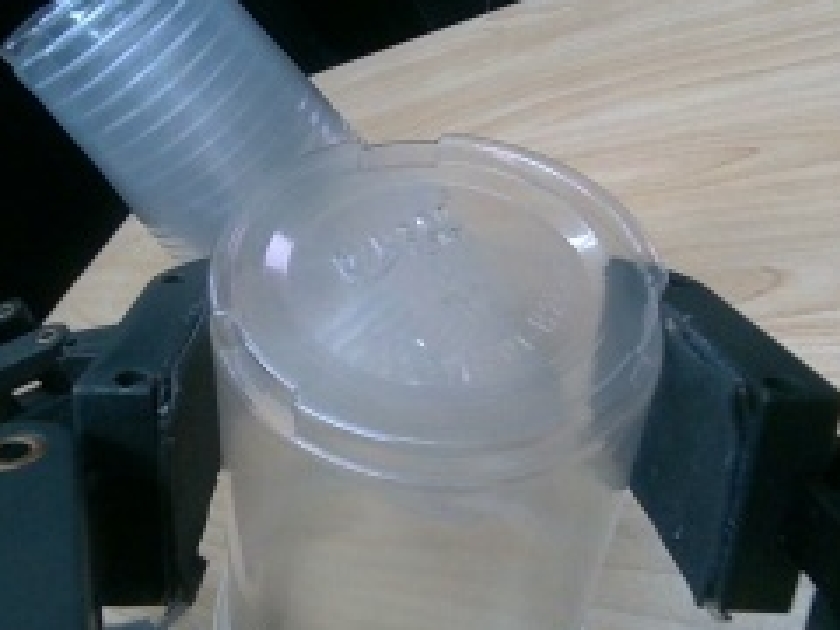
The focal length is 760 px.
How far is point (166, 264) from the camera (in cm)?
53.5
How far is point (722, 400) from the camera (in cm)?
7.5
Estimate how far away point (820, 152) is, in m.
0.258
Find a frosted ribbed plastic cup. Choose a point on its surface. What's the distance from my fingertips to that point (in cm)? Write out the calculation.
Where the fingertips would meet: at (401, 326), depth ≈ 11.2 cm
Frosted ribbed plastic cup: at (145, 57), depth ≈ 16.3 cm
Ahead = object depth - fingertip depth = 16.3 - 11.2 = 5.1 cm
Right of the fingertips ≈ -5.1 cm
Down from the fingertips ≈ -5.5 cm
Straight-line distance = √(ahead² + right² + down²) = √(5.1² + (-5.1)² + (-5.5)²) = 9.1 cm
